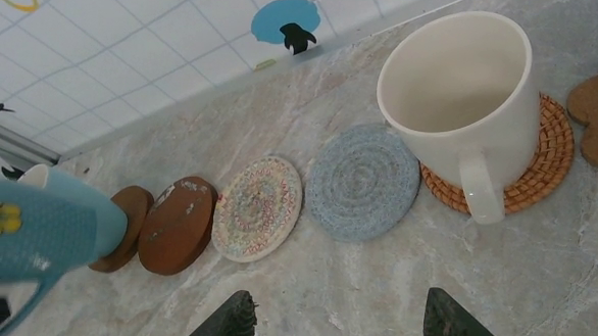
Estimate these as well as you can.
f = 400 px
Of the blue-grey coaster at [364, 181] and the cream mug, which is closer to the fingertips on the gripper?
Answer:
the cream mug
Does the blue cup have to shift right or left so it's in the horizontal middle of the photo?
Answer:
right
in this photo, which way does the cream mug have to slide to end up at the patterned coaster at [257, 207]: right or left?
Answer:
left
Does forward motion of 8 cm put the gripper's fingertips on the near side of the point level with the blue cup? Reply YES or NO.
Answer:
YES
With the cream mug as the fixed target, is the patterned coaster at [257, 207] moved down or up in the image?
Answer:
up
